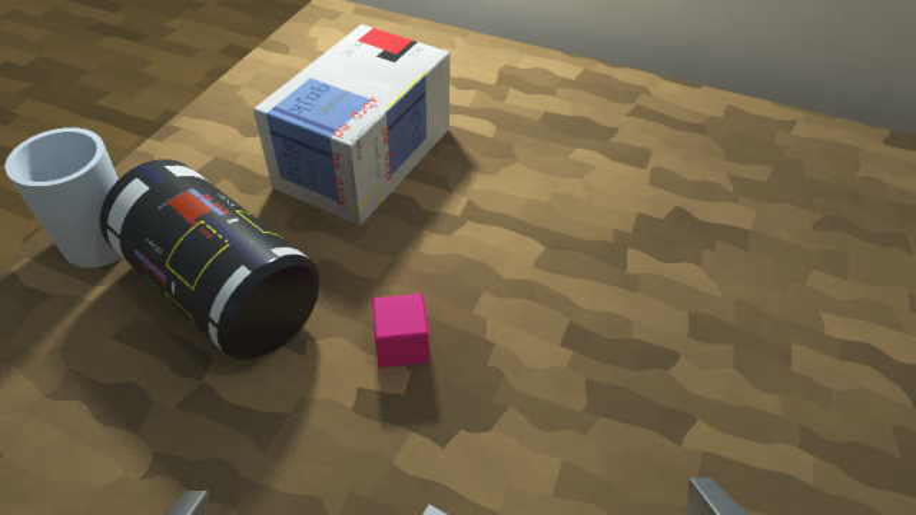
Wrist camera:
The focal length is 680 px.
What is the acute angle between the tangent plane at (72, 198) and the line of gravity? 2 degrees
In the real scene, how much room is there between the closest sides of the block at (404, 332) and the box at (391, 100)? 0.085 meters
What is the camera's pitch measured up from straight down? 42 degrees
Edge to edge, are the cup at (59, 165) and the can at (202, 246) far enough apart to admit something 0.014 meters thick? No
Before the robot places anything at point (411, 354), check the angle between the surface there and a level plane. 90 degrees
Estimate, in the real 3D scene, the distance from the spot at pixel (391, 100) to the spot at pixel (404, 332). 0.159 meters
